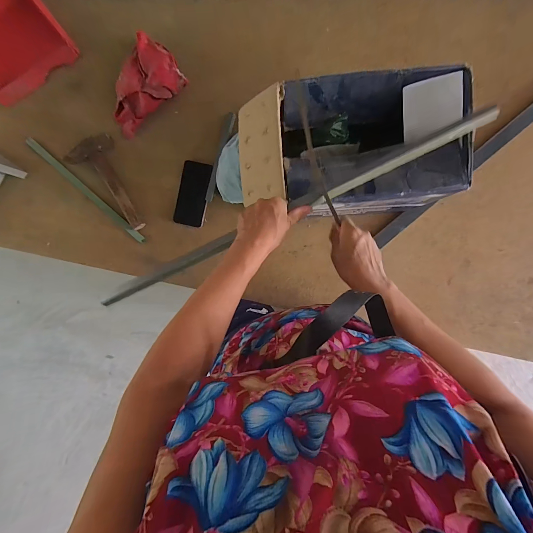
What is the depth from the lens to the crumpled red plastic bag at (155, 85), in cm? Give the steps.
Opposite edges: (114, 116), (174, 58)
Actual span parallel to the image plane ~ 19.8 cm
Span in the image = sqrt((174 - 114)**2 + (116 - 58)**2) = 83 px
Focal length ~ 280 px
Distance from the camera = focal length * actual span / span in the image = 280 * 19.8 / 83 = 66.8 cm
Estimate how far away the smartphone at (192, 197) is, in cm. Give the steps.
Opposite edges: (199, 162), (186, 226)
Actual span parallel to the image plane ~ 16.3 cm
Span in the image = sqrt((199 - 186)**2 + (226 - 162)**2) = 65 px
Distance from the camera = focal length * actual span / span in the image = 280 * 16.3 / 65 = 70.2 cm
